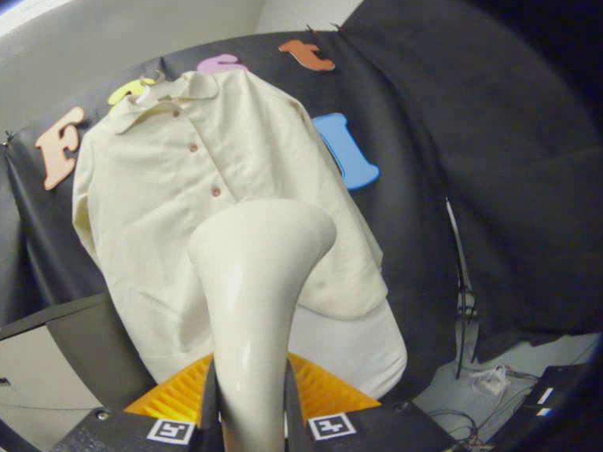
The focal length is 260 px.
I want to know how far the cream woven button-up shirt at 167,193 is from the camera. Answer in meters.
The camera is 0.347 m from the cream woven button-up shirt at 167,193.
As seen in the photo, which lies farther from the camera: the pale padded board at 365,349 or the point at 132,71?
Looks like the point at 132,71.
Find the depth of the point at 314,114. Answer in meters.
Looks like 0.851 m.
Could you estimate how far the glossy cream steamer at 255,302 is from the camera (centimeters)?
10.9 cm, roughly.
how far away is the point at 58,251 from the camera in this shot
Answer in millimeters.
Its depth is about 585 mm.
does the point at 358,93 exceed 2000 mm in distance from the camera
no
